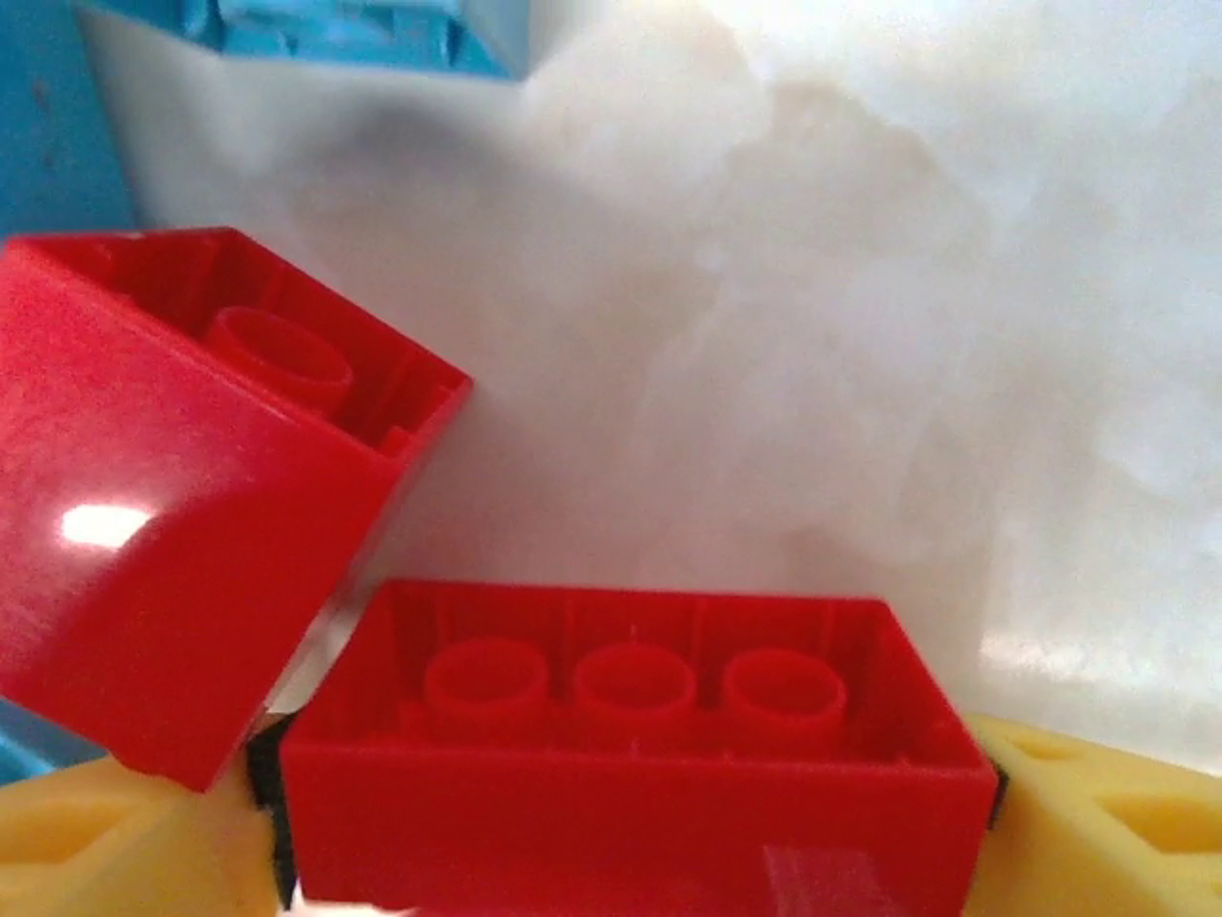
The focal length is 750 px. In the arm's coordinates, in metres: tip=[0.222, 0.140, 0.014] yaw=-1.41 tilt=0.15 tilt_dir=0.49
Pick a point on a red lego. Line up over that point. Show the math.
Red lego: at (631, 746)
Where the gripper would land: (616, 750)
Offset right in the picture ≈ 0.002 m
Offset up in the picture ≈ 0.013 m
Picture right, in the arm's axes = (cos(yaw), sin(yaw)) = (cos(-1.41), sin(-1.41)) = (0.160, -0.987)
Picture up, in the arm's axes = (-sin(yaw), cos(yaw)) = (0.987, 0.160)
Move = offset right × picture right + offset up × picture up = 0.002 × (0.160, -0.987) + 0.013 × (0.987, 0.160) = (0.013, 0.000) m
New position = tip + move = (0.222, 0.140) + (0.013, 0.000) = (0.235, 0.140) m
Distance to move = √(0.013² + 0.000²) = 0.013 m
Lined up before the move (within 0.02 m)? 0.013 < 0.02, so yes
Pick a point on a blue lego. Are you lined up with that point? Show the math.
Blue lego: at (323, 29)
Where the gripper would land: (616, 750)
Offset right in the picture ≈ -0.027 m
Offset up in the picture ≈ 0.080 m
Picture right, in the arm's axes = (cos(yaw), sin(yaw)) = (cos(-1.41), sin(-1.41)) = (0.160, -0.987)
Picture up, in the arm's axes = (-sin(yaw), cos(yaw)) = (0.987, 0.160)
Move = offset right × picture right + offset up × picture up = -0.027 × (0.160, -0.987) + 0.080 × (0.987, 0.160) = (0.075, 0.039) m
New position = tip + move = (0.222, 0.140) + (0.075, 0.039) = (0.297, 0.179) m
Distance to move = √(0.075² + 0.039²) = 0.085 m
Lined up (within 0.02 m)? 0.085 ≥ 0.02, so no
